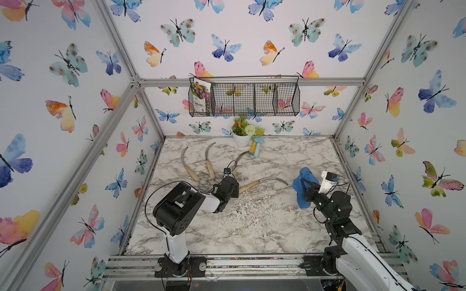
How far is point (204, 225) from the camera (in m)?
0.87
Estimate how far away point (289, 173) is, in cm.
104.6
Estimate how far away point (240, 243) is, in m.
0.82
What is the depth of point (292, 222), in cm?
87.5
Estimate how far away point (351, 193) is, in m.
0.97
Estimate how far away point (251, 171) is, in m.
1.06
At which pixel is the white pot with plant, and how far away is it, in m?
(243, 132), 1.071 m
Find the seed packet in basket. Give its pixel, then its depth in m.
(200, 89), 0.895 m
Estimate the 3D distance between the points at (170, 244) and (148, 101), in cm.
81.0
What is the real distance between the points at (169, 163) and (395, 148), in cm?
114.1
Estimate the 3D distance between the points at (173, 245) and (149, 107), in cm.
81.1
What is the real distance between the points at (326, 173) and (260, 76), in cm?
55.7
